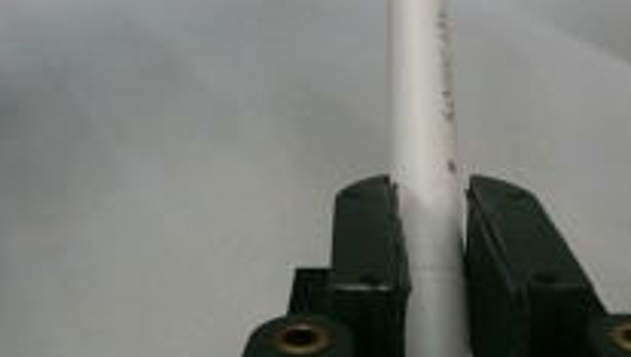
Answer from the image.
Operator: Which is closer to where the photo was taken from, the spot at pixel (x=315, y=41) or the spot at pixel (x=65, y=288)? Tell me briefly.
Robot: The spot at pixel (x=65, y=288) is closest.
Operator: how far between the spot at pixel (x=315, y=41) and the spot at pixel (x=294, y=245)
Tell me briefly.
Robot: 11.2 cm
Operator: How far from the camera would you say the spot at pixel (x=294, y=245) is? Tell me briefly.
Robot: It's about 20.3 cm away.
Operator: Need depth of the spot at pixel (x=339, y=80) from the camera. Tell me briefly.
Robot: 25.9 cm or so.
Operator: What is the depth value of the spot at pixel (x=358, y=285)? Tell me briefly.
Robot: Maybe 7.1 cm.
